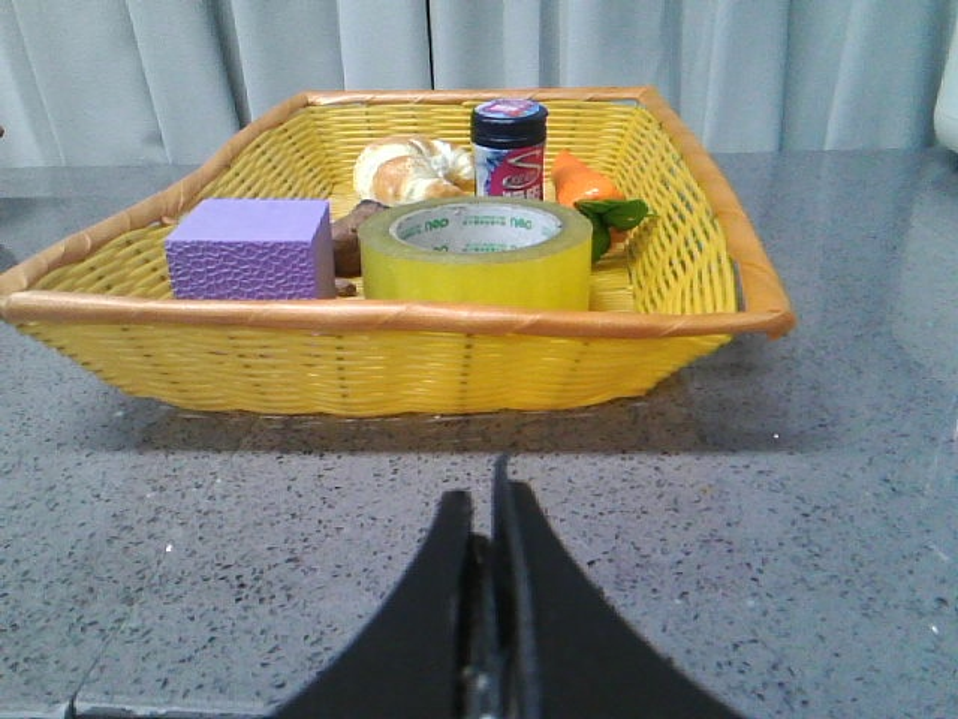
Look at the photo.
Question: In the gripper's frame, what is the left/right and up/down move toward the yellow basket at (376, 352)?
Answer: 3.9 cm left and 2.6 cm down.

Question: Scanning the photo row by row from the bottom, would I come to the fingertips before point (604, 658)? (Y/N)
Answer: N.

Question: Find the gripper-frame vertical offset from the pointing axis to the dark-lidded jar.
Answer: 2.2 cm up.

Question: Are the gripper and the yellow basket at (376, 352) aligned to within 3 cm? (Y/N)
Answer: N.

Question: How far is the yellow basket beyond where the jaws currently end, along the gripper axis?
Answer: 14.9 cm.

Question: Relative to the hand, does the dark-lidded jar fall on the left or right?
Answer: Right.

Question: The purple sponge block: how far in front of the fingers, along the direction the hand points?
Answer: 20.3 cm.

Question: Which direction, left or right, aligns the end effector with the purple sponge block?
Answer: Left.

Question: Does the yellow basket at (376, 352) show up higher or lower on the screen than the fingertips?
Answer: Higher.

